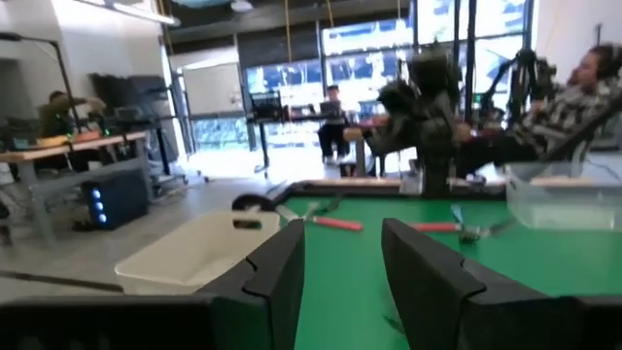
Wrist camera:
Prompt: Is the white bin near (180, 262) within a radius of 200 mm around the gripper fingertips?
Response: nope

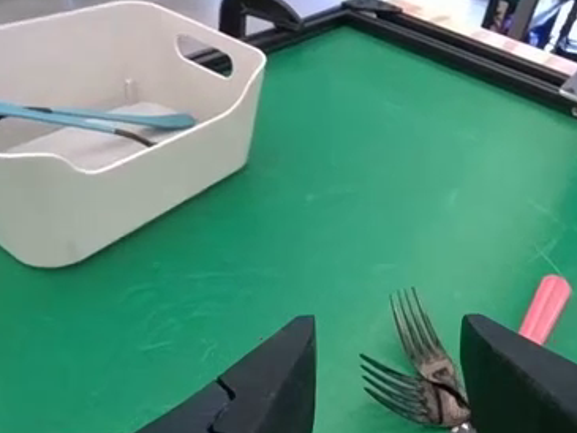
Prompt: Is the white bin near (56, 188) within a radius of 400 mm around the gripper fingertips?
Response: yep

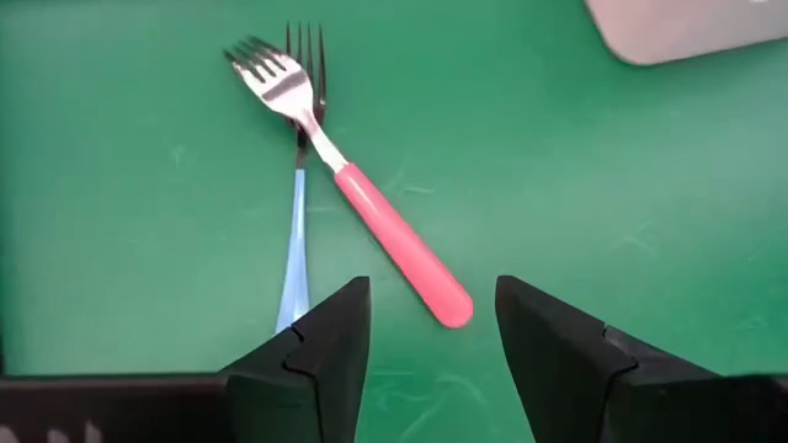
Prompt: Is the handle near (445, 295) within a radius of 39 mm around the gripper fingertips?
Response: nope

